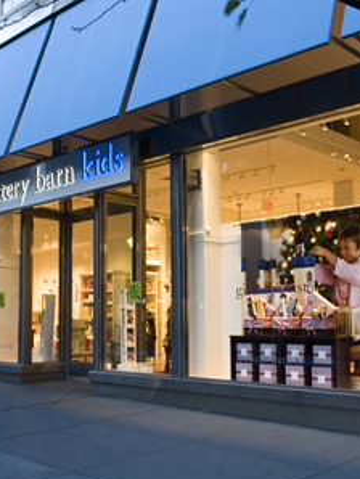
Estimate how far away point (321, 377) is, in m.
7.605
